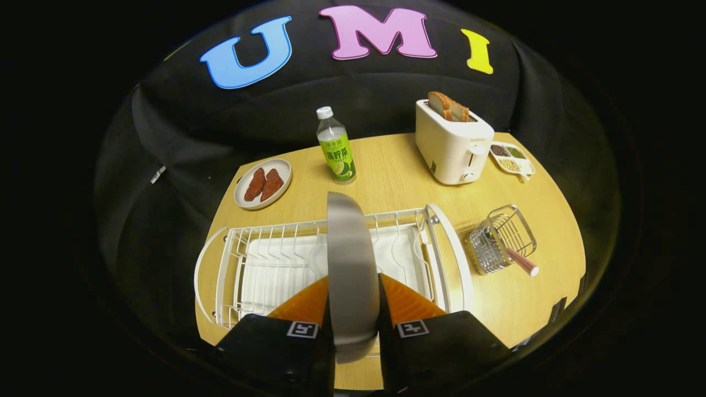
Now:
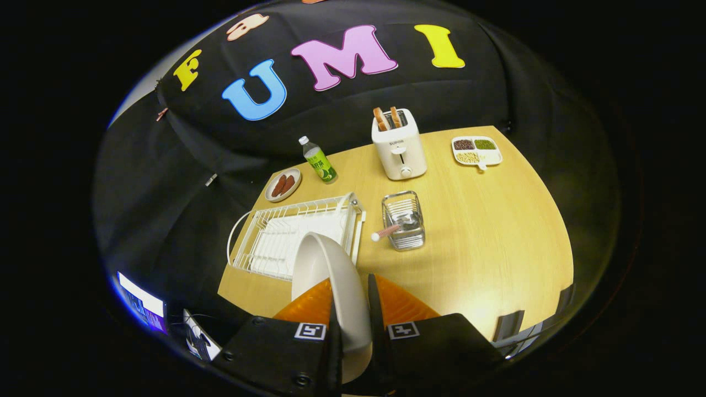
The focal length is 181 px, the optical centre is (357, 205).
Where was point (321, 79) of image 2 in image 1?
[345, 46]
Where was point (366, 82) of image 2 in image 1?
[397, 63]
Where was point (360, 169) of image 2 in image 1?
[389, 167]
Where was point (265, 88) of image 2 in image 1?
[262, 48]
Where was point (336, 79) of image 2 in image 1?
[365, 51]
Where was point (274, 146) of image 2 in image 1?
[248, 128]
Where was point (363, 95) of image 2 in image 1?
[388, 75]
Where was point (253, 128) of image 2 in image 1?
[225, 100]
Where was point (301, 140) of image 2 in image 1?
[322, 112]
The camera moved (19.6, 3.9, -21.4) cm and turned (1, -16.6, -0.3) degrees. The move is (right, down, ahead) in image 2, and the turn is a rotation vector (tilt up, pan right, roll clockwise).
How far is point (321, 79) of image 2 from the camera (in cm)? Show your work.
Same point in image 1: (345, 46)
Lens distortion: too large to triangulate
Estimated depth ≈ 52.3 cm
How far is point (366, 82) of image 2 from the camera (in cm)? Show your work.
Same point in image 1: (397, 63)
Lens distortion: too large to triangulate
Estimated depth ≈ 54.1 cm
